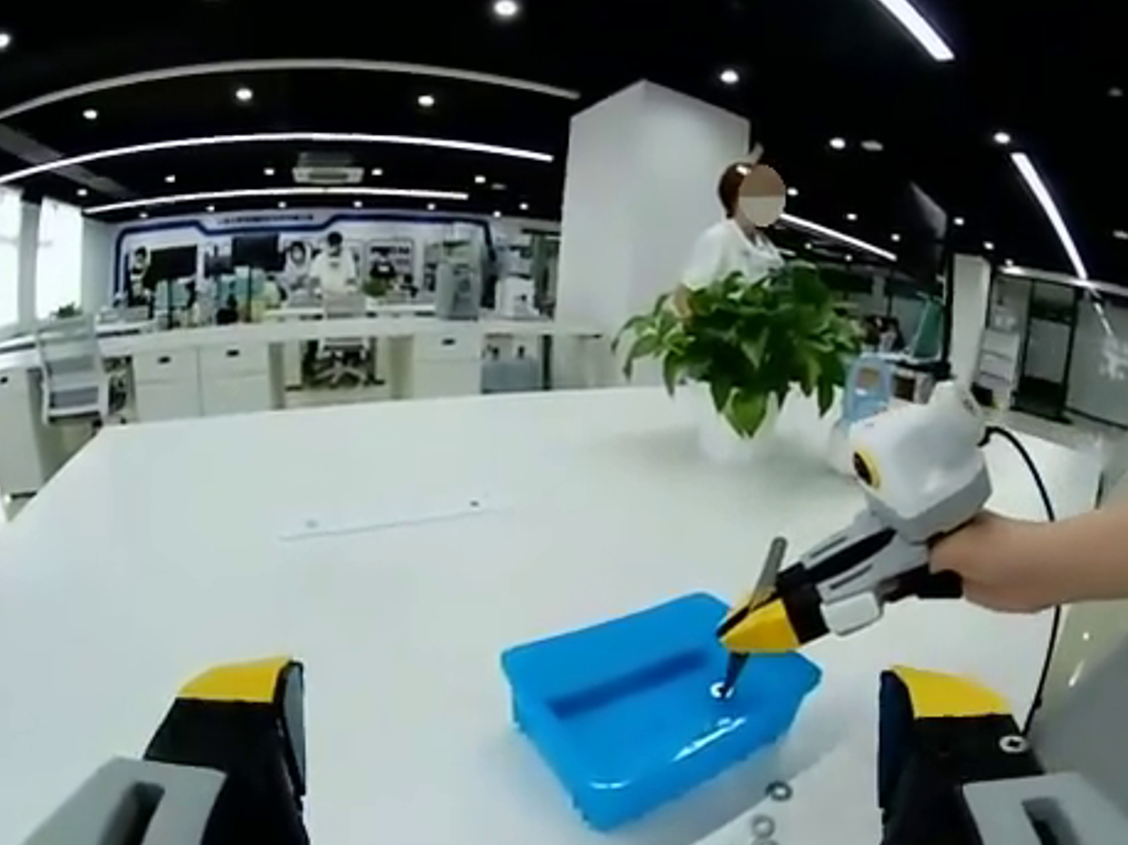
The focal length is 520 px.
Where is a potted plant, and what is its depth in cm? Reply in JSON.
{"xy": [757, 341], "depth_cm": 69.5}
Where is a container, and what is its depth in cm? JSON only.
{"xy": [614, 703], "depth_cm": 31.2}
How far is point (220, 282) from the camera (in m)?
4.148
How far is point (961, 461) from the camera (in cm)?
22.4
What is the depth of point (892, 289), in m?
4.744
